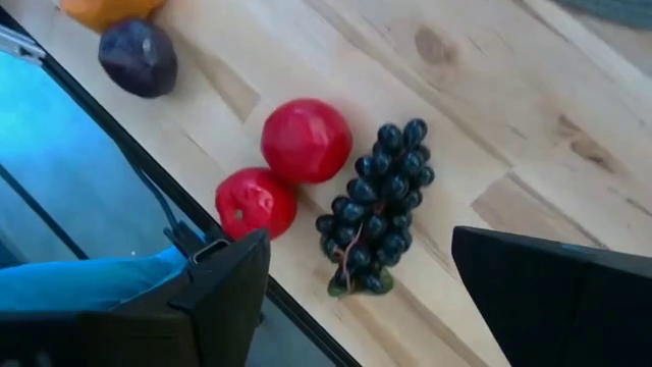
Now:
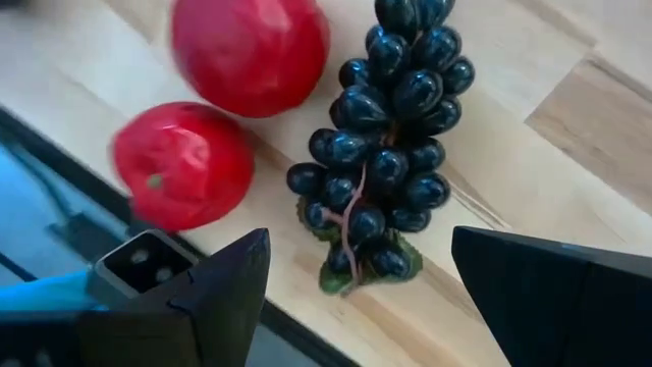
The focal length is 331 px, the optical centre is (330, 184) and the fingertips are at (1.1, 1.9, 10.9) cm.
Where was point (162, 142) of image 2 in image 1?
[247, 194]
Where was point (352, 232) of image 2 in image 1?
[350, 261]
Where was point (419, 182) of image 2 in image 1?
[393, 237]
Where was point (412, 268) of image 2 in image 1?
[384, 288]
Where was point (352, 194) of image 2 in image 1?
[352, 239]
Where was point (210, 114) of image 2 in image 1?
[275, 178]
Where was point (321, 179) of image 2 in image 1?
[336, 227]
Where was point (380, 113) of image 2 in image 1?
[373, 195]
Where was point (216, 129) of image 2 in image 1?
[278, 189]
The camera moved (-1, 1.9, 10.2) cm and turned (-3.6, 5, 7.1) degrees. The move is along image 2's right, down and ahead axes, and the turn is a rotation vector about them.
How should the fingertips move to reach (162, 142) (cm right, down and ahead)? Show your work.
Same point in image 1: (247, 194)
Lens distortion: small
Corrected for the turn = (247, 194) rotated by (3.6, -5, -7.1) degrees = (216, 185)
Disparity in x = 216 − 162 = 54 px
Pixels from centre = 216 − 330 = -114 px
Depth = (focal length × move right − pixels from centre × move ahead) ÷ disparity = (331 × (-1) − (-114) × 10.2) ÷ 54 = (-331 − (-1162.8)) ÷ 54 = 831.8 ÷ 54 = 15.4 cm
Right of the camera = (x − centre x) × depth ÷ focal length = (162 − 330) × 15.4 ÷ 331 = -7.8 cm
Down from the camera = (y − centre y) × depth ÷ focal length = (142 − 184) × 15.4 ÷ 331 = -2.0 cm
Offset = (right, down, depth) − fingertips = (-7.8, -2.0, 15.4) − (1.1, 1.9, 10.9) = (-8.9, -3.9, 4.5) cm
Would the fingertips close on that exact spot? no
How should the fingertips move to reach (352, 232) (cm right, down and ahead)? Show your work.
Same point in image 1: (350, 261)
Lens distortion: small
Corrected for the turn = (350, 261) rotated by (3.6, -5, -7.1) degrees = (329, 238)
Disparity in x = 329 − 352 = -23 px
Pixels from centre = 329 − 330 = -1 px
Depth = (focal length × move right − pixels from centre × move ahead) ÷ disparity = (331 × (-1) − (-1) × 10.2) ÷ (-23) = (-331 − (-10.2)) ÷ (-23) = -320.8 ÷ (-23) = 13.9 cm
Right of the camera = (x − centre x) × depth ÷ focal length = (352 − 330) × 13.9 ÷ 331 = 0.9 cm
Down from the camera = (y − centre y) × depth ÷ focal length = (232 − 184) × 13.9 ÷ 331 = 2.0 cm
Offset = (right, down, depth) − fingertips = (0.9, 2.0, 13.9) − (1.1, 1.9, 10.9) = (-0.2, 0.1, 3.0) cm
Would the fingertips close on that exact spot? no
